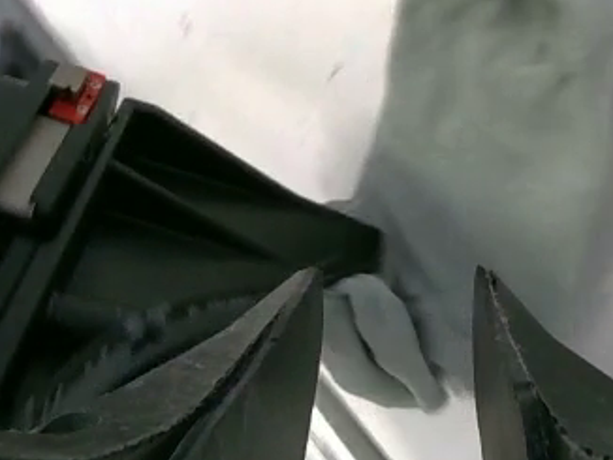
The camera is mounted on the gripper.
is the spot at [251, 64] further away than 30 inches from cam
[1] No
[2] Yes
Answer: 1
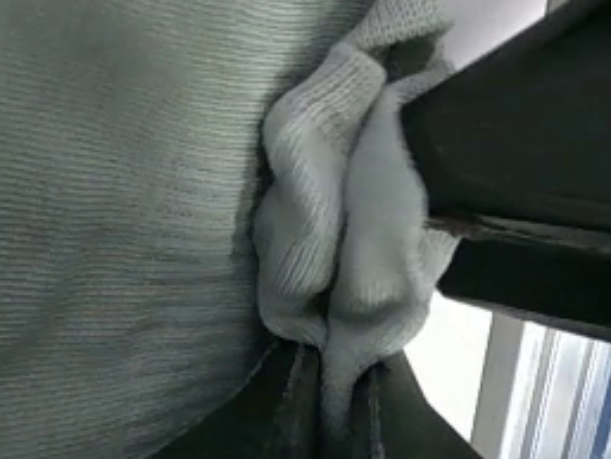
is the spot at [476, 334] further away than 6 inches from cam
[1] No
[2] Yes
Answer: 2
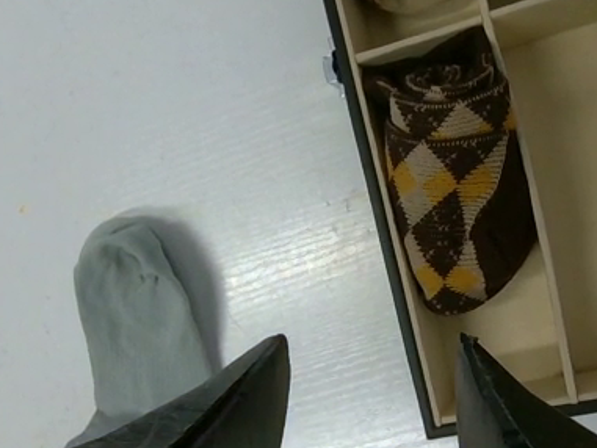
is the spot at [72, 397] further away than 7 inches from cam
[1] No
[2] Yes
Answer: 2
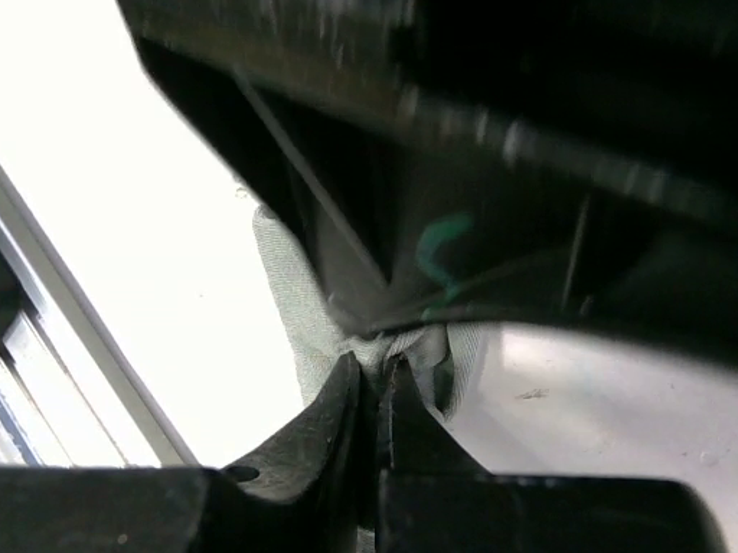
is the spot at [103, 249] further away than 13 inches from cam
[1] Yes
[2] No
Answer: 2
